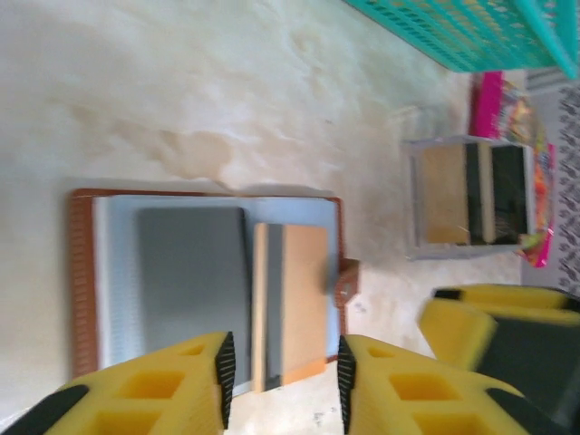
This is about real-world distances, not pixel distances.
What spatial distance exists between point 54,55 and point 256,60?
103 mm

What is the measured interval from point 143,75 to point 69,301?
0.10 m

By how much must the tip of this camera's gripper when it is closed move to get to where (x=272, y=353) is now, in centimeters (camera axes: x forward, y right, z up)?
(9.1, -0.7, -3.5)

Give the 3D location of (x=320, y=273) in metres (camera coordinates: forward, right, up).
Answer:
(0.212, 0.022, -0.031)

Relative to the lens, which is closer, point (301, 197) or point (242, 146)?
point (242, 146)

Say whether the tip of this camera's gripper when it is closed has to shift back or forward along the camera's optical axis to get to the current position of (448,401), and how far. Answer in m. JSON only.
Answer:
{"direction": "back", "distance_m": 0.034}

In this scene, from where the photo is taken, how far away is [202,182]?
0.18 m

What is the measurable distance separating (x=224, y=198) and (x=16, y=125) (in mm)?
85

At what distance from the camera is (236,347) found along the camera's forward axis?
17.0 centimetres

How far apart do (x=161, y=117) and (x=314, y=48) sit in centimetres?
12.6

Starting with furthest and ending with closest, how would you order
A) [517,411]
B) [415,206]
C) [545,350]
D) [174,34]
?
[415,206] → [174,34] → [545,350] → [517,411]

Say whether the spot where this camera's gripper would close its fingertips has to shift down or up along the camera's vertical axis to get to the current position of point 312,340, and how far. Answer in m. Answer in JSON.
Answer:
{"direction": "down", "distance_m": 0.034}

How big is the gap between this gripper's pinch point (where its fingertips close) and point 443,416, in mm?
44

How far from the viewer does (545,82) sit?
2.223ft

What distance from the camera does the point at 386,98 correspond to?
0.30 meters

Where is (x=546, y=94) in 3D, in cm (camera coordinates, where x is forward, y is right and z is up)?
(68.3, 51.0, 24.4)

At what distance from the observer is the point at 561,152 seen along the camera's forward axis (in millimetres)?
641

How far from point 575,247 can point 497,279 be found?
0.22m

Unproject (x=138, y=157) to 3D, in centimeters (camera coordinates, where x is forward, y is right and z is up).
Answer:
(15.4, -6.3, 2.7)

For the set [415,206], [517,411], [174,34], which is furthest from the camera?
[415,206]

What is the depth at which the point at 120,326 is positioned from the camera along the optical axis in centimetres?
13.8

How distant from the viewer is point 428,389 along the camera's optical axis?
71 mm

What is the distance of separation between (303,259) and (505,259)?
436 millimetres

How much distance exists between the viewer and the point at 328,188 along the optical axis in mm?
242

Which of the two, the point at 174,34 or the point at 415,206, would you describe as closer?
the point at 174,34

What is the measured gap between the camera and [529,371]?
0.13 metres

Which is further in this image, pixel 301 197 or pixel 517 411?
pixel 301 197
